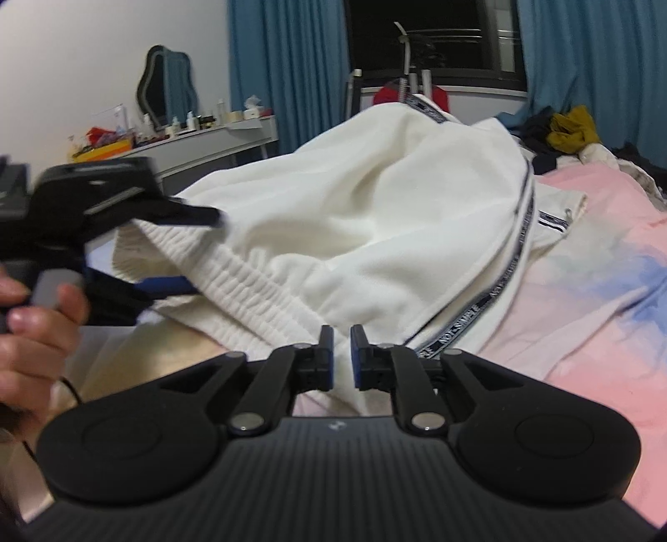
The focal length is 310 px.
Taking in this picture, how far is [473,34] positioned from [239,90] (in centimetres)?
166.1

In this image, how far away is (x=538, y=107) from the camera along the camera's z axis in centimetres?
114.4

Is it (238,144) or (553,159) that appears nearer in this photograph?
(553,159)

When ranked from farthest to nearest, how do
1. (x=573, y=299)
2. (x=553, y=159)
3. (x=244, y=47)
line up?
(x=244, y=47)
(x=553, y=159)
(x=573, y=299)

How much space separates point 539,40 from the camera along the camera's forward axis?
0.982 metres

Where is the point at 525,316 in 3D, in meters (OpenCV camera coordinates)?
(0.171, 0.051, 0.249)

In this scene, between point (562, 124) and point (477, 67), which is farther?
point (477, 67)

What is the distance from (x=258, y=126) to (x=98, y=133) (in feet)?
3.208

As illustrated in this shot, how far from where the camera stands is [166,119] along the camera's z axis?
1556 mm

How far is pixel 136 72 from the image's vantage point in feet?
4.157

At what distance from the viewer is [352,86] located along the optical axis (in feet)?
4.118

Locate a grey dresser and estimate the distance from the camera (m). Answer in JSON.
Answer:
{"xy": [217, 140], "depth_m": 1.548}

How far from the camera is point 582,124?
2.991 feet

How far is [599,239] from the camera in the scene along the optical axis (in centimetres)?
32.4

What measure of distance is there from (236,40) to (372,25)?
99.9 cm

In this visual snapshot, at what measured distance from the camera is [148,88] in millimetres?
1369

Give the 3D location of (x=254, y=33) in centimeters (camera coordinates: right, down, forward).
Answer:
(-62.0, -162.9, 171.7)

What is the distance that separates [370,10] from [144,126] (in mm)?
1586

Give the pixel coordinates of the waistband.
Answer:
(259, 300)
